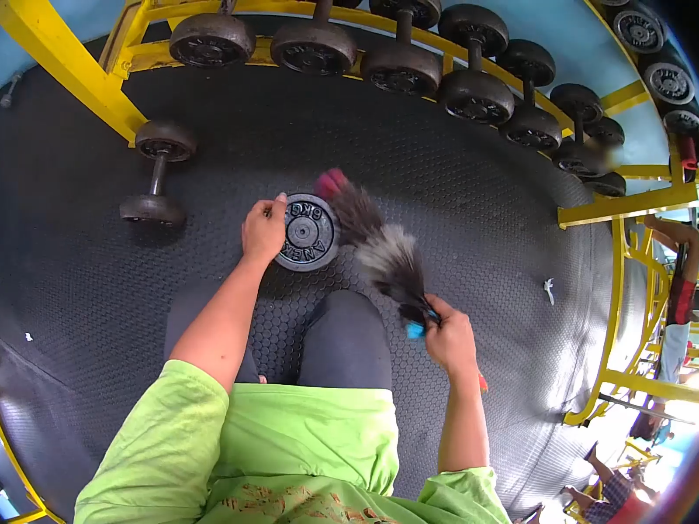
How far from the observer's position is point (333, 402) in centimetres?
36.3

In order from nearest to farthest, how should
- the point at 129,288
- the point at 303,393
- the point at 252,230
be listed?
the point at 303,393 → the point at 252,230 → the point at 129,288

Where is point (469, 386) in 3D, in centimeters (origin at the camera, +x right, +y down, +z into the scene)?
(17.3, 17.5, 32.6)

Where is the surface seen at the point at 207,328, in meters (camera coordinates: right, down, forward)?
(-0.163, 0.079, 0.275)

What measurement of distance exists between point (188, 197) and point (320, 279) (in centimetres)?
39.5

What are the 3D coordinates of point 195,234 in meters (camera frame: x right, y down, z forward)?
(-0.375, -0.066, 0.584)

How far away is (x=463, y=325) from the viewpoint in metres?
0.354

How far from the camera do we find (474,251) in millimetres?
761

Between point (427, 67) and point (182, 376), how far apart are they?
0.544 meters

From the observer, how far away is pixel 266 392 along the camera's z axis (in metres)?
0.338

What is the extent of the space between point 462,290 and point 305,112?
662 millimetres

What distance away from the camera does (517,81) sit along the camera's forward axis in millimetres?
472

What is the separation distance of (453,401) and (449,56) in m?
0.723

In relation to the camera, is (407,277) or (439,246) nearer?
(407,277)

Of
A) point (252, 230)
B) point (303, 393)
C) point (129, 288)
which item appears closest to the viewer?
point (303, 393)

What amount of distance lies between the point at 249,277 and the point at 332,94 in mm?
565

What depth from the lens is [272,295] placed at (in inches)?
24.21

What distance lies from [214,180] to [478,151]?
2.680ft

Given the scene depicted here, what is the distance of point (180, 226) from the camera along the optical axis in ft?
1.829

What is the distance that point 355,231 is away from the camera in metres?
0.427

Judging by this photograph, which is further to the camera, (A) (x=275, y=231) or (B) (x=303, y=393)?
(A) (x=275, y=231)

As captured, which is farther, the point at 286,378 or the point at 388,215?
the point at 388,215

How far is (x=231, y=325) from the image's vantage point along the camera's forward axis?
0.300 m
